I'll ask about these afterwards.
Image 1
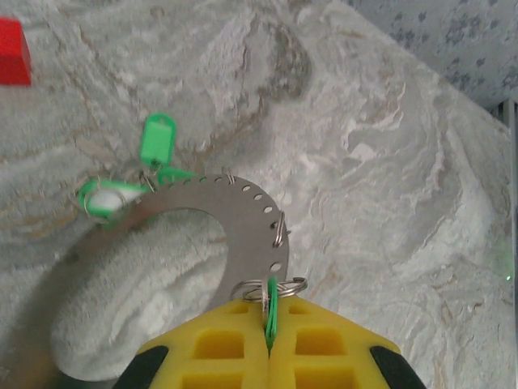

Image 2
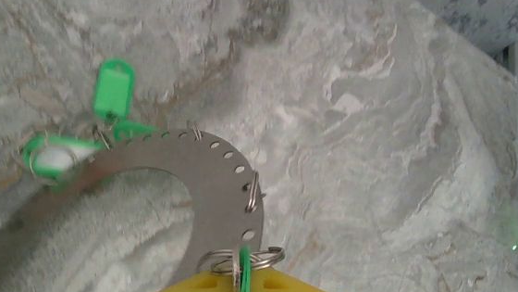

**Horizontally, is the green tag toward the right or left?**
Left.

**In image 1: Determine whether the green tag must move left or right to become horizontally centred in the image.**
Right.

